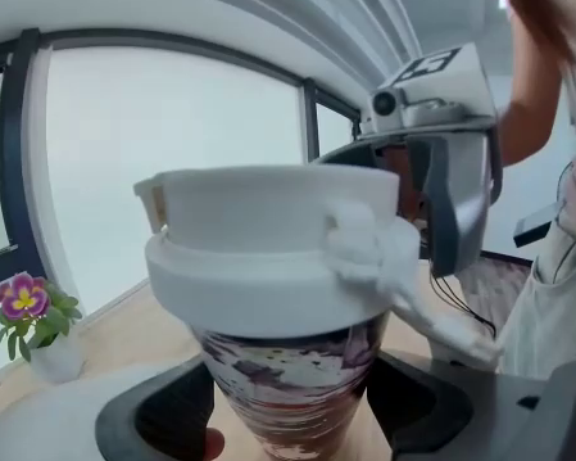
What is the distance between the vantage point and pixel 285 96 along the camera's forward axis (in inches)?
50.39

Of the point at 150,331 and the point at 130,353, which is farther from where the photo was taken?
the point at 150,331

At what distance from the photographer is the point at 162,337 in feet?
0.777

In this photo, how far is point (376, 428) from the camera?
11.0cm

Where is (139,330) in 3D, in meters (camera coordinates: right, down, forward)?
(-0.252, 0.159, 0.248)

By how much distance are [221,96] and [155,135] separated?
42.4 centimetres

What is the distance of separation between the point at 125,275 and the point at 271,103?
1.298m

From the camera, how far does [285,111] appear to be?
1.296 meters

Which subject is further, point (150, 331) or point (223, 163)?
point (223, 163)

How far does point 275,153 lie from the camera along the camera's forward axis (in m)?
1.273

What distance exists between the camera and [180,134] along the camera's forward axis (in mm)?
828

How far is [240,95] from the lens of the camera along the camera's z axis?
1034 millimetres

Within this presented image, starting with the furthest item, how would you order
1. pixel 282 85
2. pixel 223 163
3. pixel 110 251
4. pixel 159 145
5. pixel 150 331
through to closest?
1. pixel 282 85
2. pixel 223 163
3. pixel 159 145
4. pixel 110 251
5. pixel 150 331

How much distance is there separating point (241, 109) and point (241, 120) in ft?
0.210

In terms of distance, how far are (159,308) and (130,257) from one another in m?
0.600

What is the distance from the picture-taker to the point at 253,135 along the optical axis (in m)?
1.132

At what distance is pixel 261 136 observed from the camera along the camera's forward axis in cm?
117.7

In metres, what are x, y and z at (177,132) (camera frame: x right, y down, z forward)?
(-0.514, -0.476, 0.819)

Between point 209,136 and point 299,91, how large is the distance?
869 mm

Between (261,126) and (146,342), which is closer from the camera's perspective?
(146,342)

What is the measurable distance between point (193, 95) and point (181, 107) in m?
0.094

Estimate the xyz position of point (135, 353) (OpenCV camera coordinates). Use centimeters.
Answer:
(-22.2, 16.9, 19.9)

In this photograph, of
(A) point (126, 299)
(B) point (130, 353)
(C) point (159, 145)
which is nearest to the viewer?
(B) point (130, 353)
